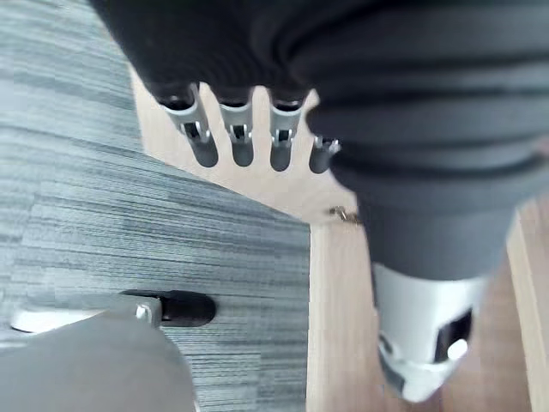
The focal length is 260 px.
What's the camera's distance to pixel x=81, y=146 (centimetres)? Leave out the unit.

54.4

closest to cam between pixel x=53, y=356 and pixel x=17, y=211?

pixel x=53, y=356

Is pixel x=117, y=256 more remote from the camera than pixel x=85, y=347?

yes

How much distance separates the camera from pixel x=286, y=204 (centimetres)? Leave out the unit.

56.8

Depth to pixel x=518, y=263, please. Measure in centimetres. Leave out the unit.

27.7

